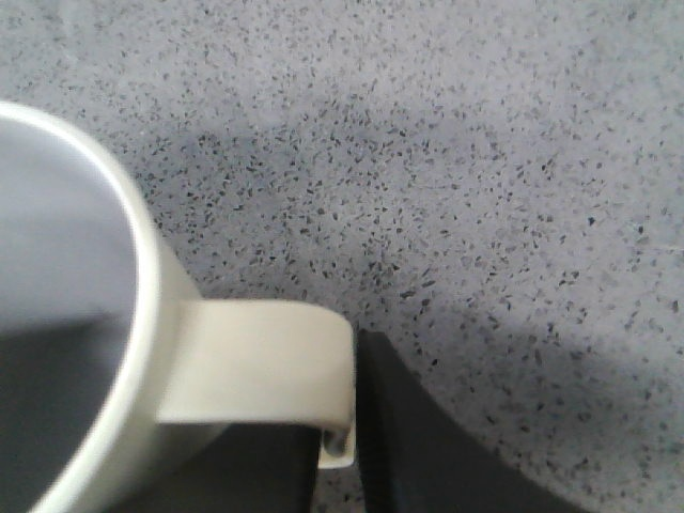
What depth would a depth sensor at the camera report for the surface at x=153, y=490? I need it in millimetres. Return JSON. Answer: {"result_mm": 63}
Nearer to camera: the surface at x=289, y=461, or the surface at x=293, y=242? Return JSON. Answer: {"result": "surface at x=289, y=461"}
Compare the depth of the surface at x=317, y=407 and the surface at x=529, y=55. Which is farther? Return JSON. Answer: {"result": "surface at x=529, y=55"}
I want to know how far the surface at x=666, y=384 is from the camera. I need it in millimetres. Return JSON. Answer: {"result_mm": 150}
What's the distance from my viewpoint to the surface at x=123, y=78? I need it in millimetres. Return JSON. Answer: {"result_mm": 213}
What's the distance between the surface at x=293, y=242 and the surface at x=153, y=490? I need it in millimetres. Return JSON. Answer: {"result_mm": 122}
